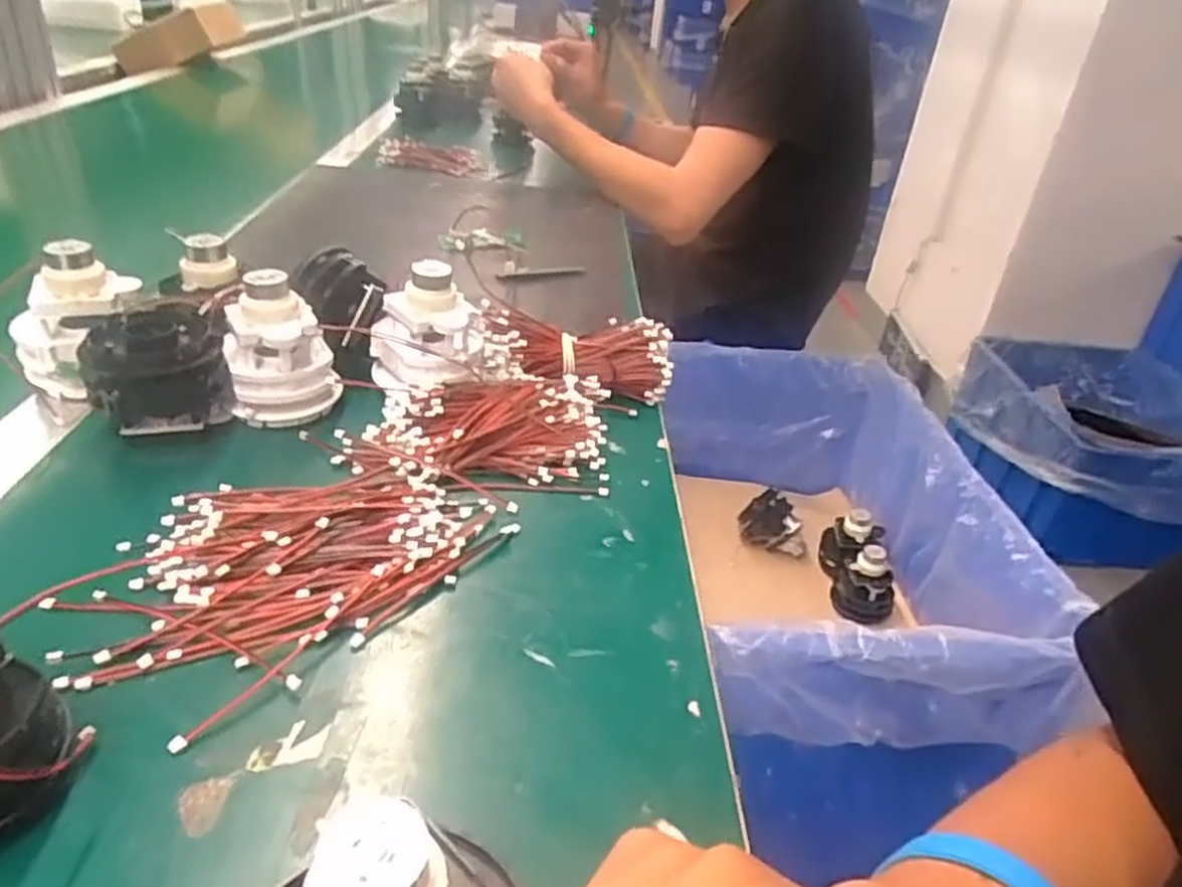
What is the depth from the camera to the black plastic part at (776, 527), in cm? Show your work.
Edges: (771, 488), (772, 552)
Physical span parallel to the image plane ≈ 8.0 cm
Apparent span = sqrt((772 - 771)^2 + (552 - 488)^2) = 64 px
Focal length ≈ 790 px
Distance from the camera = focal length * physical span / apparent span = 790 * 8.0 / 64 = 98.8 cm
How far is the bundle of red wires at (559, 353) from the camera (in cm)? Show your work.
Edges: (483, 320), (672, 367)
Physical span parallel to the image plane ≈ 13.3 cm
Apparent span = sqrt((672 - 483)^2 + (367 - 320)^2) = 195 px
Distance from the camera = focal length * physical span / apparent span = 790 * 13.3 / 195 = 53.9 cm
